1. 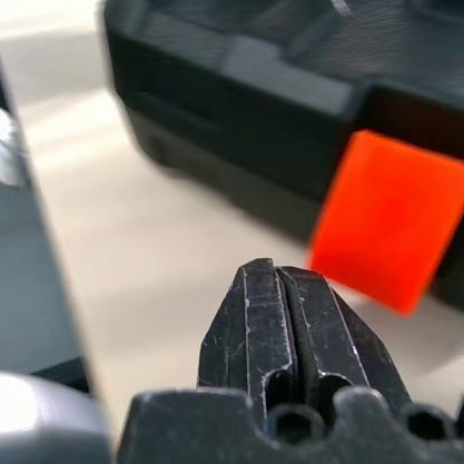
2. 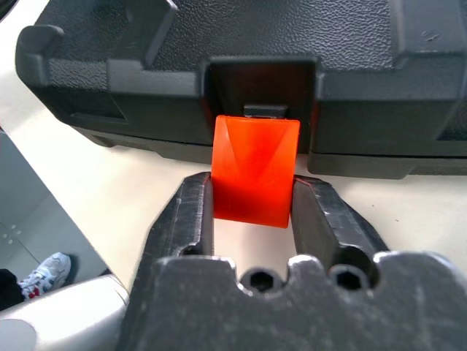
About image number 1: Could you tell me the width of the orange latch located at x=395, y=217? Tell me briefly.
Somewhere near 3.1 cm.
